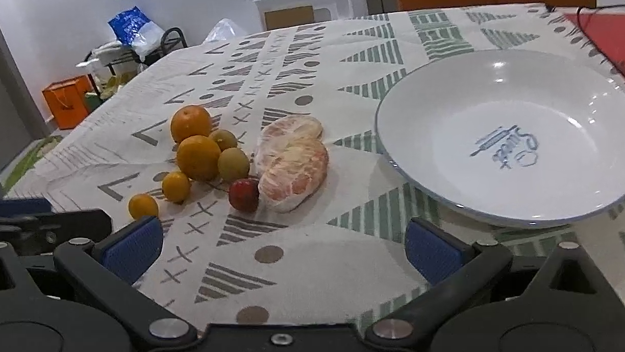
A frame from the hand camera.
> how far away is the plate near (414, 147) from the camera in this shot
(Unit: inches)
About 10.1 in
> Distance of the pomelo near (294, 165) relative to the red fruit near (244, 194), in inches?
About 1.6 in
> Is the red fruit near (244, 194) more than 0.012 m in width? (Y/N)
Y
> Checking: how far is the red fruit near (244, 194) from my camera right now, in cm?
About 25.9 cm
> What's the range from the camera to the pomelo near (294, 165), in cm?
About 26.7 cm
